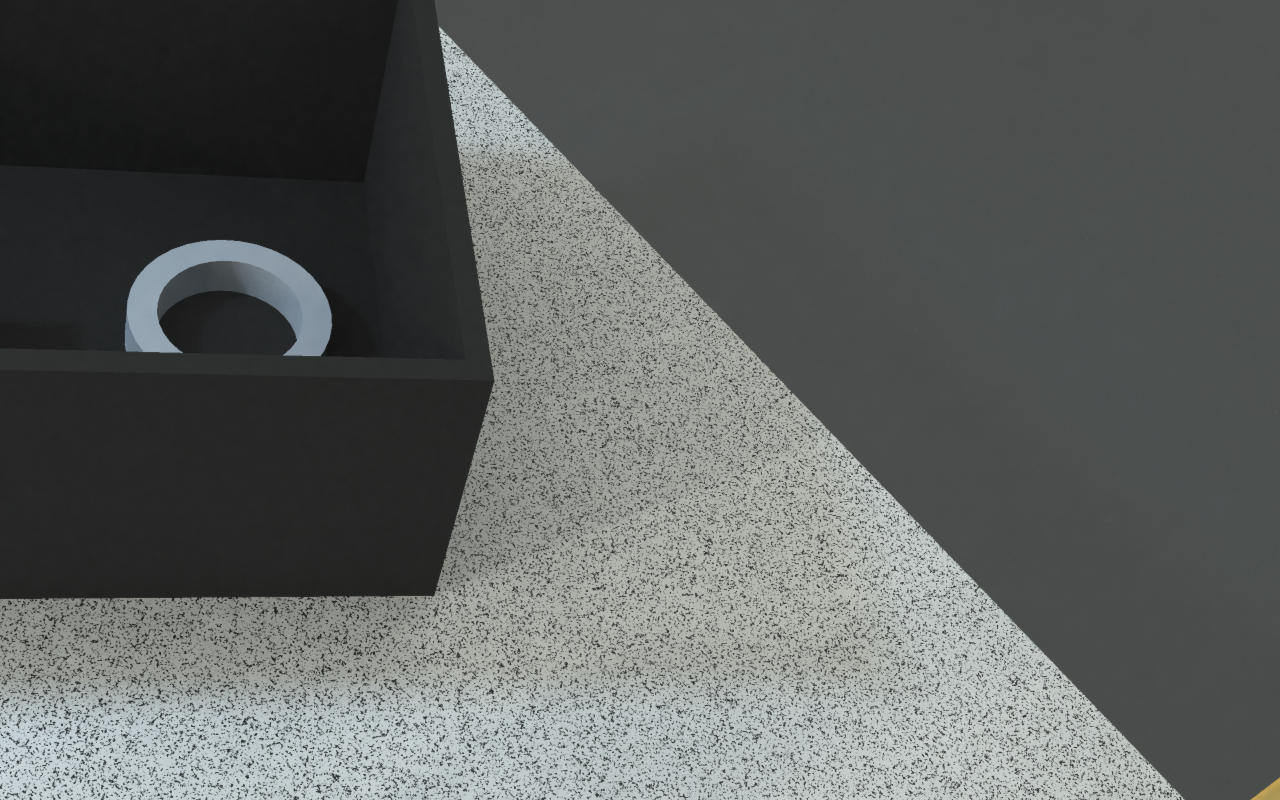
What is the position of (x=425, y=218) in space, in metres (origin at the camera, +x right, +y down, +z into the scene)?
(-0.106, -0.090, 1.048)

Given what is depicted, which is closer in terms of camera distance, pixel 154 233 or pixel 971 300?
pixel 154 233

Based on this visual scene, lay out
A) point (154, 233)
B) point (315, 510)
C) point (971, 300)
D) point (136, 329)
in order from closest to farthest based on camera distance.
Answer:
1. point (315, 510)
2. point (136, 329)
3. point (154, 233)
4. point (971, 300)

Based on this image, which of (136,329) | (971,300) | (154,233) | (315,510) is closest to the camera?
(315,510)

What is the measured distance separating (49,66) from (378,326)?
0.223 metres

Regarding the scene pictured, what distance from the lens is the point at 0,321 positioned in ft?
3.651

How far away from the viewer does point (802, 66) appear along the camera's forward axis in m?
2.501

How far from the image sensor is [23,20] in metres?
1.107

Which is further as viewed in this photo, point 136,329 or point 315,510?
point 136,329

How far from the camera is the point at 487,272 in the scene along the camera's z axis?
1.221 meters

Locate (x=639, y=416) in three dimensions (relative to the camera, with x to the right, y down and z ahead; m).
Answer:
(0.000, 0.009, 1.178)

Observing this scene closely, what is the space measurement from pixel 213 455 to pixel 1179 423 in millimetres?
1519

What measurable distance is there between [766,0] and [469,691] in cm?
166.7

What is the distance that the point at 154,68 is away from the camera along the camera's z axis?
1.146 meters

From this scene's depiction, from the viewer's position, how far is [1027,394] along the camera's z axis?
2.238 m

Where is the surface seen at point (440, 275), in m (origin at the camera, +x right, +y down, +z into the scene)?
(-0.095, -0.059, 1.008)

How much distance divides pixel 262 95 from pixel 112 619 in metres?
0.318

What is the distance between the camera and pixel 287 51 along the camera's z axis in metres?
1.153

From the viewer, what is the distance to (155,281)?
1.123 meters

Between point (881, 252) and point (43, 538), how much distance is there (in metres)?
1.469

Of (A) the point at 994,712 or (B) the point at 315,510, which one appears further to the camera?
(A) the point at 994,712

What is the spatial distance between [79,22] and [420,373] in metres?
0.324

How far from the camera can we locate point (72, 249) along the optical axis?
115.6cm
